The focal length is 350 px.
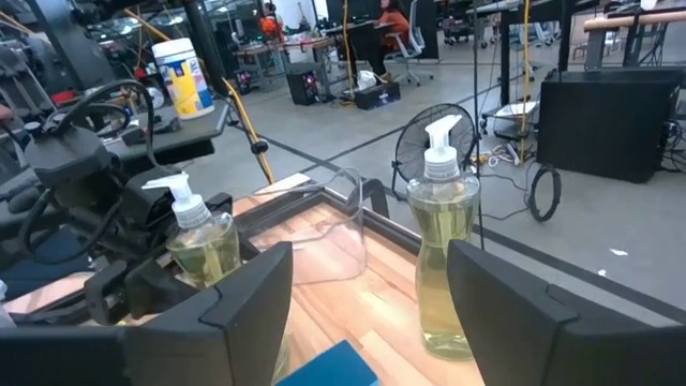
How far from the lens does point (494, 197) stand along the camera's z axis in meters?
2.11

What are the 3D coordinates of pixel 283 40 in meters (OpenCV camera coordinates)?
(-0.873, -2.395, 5.360)

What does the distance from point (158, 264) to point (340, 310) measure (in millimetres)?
235

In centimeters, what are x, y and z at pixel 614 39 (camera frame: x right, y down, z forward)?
(181.0, -102.7, 226.9)

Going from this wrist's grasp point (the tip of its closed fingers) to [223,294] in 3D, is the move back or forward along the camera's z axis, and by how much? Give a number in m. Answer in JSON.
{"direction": "back", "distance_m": 0.040}

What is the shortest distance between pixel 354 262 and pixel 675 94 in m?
2.13

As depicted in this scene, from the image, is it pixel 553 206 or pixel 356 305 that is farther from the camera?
pixel 553 206

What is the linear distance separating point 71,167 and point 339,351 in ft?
1.06

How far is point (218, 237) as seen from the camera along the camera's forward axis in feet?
1.04

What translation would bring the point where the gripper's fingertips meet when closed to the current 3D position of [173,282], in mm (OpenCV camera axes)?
(-163, 61, 206)

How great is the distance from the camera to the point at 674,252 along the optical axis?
147.6 centimetres

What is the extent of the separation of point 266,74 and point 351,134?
338.5 cm

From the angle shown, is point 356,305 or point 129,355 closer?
point 129,355

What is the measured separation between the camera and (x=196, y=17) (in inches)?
45.93

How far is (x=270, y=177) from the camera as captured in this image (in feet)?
4.08

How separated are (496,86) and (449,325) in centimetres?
399.5

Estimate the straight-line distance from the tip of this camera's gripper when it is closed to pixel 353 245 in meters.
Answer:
0.47

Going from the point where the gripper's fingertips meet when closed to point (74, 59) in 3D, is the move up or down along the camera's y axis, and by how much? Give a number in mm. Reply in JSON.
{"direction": "up", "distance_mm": 356}

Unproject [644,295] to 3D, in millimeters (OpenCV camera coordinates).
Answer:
(1173, 385, 1326)

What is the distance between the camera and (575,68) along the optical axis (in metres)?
2.44

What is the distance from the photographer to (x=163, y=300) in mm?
312

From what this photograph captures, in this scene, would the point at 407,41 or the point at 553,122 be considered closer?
the point at 553,122

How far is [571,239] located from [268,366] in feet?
6.43

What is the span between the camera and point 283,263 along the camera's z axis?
0.293ft

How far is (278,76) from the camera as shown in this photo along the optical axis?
21.023 ft

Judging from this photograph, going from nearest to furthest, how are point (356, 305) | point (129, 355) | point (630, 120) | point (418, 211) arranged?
point (129, 355)
point (418, 211)
point (356, 305)
point (630, 120)

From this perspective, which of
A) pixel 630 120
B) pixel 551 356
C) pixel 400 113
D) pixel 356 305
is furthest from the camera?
pixel 400 113
